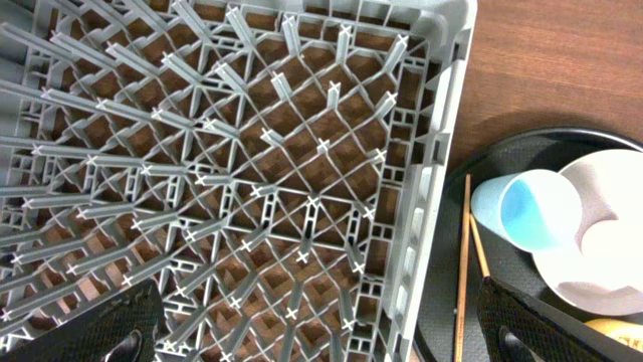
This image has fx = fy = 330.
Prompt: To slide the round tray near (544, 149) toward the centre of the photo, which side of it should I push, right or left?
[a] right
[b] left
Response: [a]

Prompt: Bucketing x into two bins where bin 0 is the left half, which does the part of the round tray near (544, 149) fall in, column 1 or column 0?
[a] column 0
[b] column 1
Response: [b]

